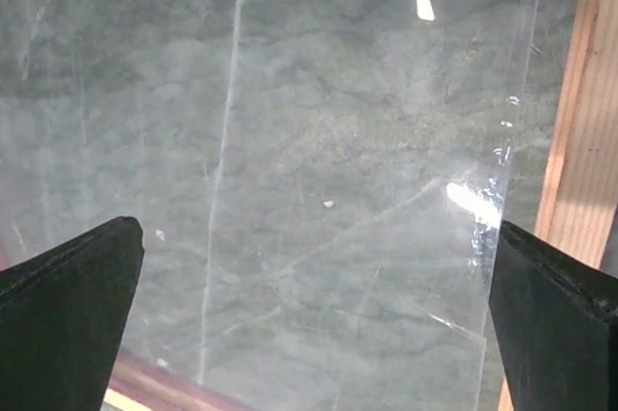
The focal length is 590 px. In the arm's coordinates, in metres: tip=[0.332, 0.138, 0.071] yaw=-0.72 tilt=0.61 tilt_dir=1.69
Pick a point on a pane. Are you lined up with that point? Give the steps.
Pane: at (228, 10)
Spot straight below the gripper: (402, 139)
Error right in the image: about -0.066 m
Error up in the image: about 0.037 m
Image right, in the arm's axes = (cos(yaw), sin(yaw)) = (cos(-0.72), sin(-0.72)) = (0.752, -0.659)
Image up, in the arm's axes = (-sin(yaw), cos(yaw)) = (0.659, 0.752)
Move = error right * image right + error up * image up = -0.066 * (0.752, -0.659) + 0.037 * (0.659, 0.752) = (-0.025, 0.071) m
New position = tip + move = (0.332, 0.138) + (-0.025, 0.071) = (0.307, 0.209) m
Distance to move = sqrt((-0.025)^2 + 0.071^2) = 0.075 m
Lined up (within 0.02 m)? 0.075 >= 0.02, so no
